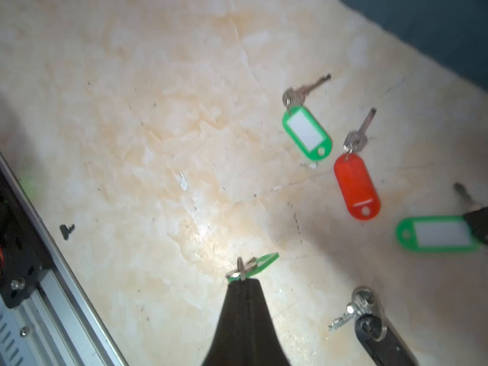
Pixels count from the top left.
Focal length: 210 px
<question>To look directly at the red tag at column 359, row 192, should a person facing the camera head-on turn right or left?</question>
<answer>left</answer>
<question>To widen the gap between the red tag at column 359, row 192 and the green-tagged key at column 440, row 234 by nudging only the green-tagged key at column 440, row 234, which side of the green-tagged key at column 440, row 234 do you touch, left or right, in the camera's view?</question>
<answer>left</answer>
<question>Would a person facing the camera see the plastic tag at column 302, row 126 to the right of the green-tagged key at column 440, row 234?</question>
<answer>yes</answer>
